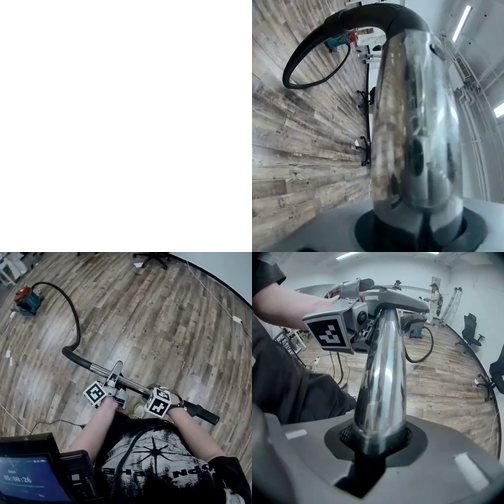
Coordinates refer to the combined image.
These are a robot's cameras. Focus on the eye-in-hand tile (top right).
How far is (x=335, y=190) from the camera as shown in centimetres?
114.6

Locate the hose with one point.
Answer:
[299,52]

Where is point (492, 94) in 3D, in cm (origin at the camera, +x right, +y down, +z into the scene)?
(277.0, -100.4, 150.3)

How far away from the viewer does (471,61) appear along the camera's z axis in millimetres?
2112

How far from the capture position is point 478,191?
1.31 meters

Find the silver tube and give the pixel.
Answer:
(422, 127)

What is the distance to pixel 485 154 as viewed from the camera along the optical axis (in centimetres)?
156.2

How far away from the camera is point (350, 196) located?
140.8cm

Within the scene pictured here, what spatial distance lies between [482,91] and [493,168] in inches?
82.19

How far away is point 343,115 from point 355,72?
1.27 metres

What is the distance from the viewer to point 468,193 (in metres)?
1.57

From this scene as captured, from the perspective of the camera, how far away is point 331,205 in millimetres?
991

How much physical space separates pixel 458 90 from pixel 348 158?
3477 millimetres

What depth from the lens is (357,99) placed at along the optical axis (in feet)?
8.24

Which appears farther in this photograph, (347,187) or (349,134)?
(349,134)

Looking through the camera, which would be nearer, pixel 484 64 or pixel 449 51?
pixel 484 64

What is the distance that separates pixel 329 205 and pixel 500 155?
3.34m

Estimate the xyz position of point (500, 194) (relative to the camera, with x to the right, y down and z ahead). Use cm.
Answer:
(284.6, 163.2, 88.9)

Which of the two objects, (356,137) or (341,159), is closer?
(341,159)
